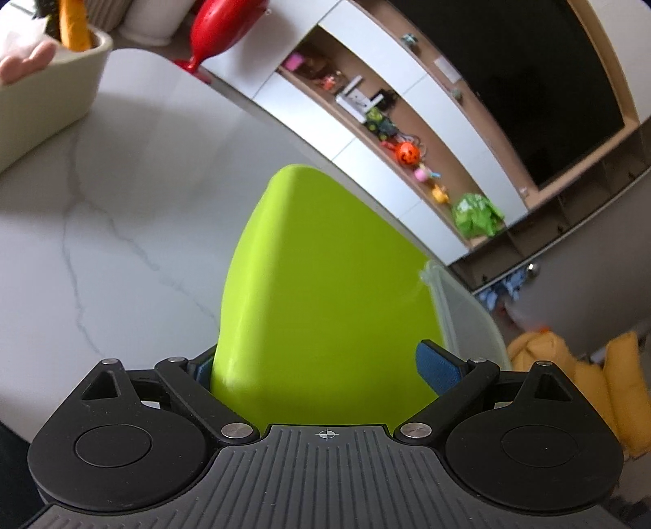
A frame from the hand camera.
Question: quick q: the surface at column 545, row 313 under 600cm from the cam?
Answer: yes

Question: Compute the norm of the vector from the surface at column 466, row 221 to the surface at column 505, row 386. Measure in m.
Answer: Estimated: 2.018m.

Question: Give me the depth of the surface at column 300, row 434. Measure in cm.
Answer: 6.1cm, roughly.

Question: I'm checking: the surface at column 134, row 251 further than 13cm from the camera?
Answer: yes

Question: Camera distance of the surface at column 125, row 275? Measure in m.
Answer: The depth is 0.228m.

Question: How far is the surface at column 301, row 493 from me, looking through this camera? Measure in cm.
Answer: 4.7cm from the camera.

